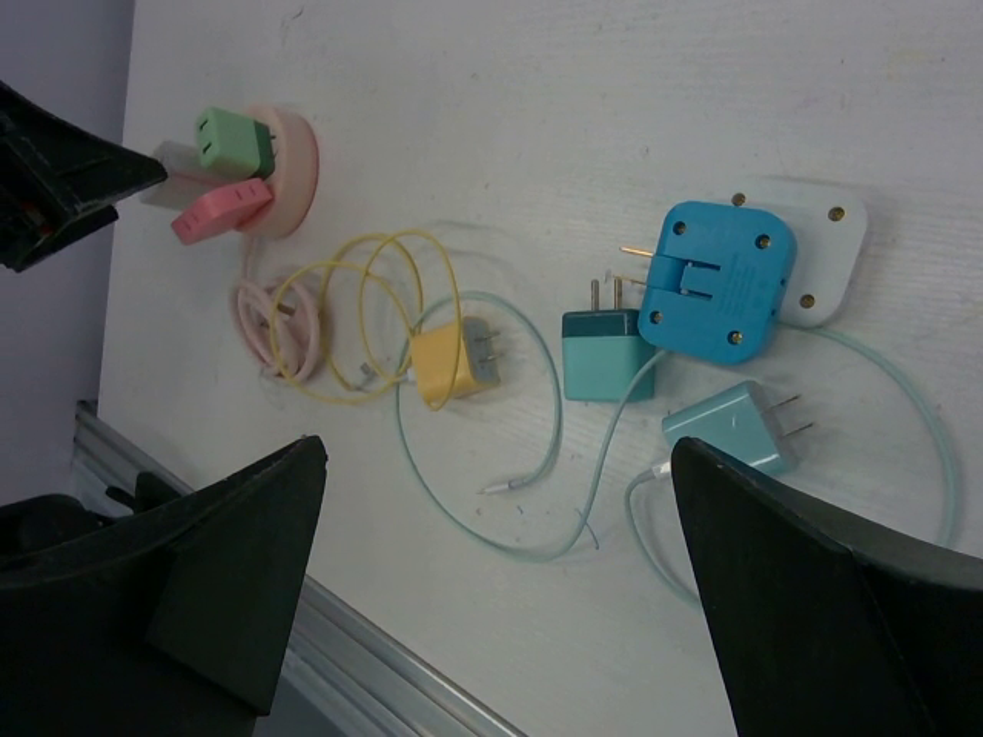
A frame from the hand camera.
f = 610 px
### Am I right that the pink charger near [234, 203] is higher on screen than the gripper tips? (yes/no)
Yes

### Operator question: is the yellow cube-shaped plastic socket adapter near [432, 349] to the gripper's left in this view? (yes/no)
Yes

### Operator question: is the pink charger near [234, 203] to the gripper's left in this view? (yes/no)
Yes

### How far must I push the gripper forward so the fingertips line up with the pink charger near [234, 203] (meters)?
Roughly 0.279 m

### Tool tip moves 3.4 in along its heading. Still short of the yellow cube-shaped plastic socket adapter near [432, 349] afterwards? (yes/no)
Yes

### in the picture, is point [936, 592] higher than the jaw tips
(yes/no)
No

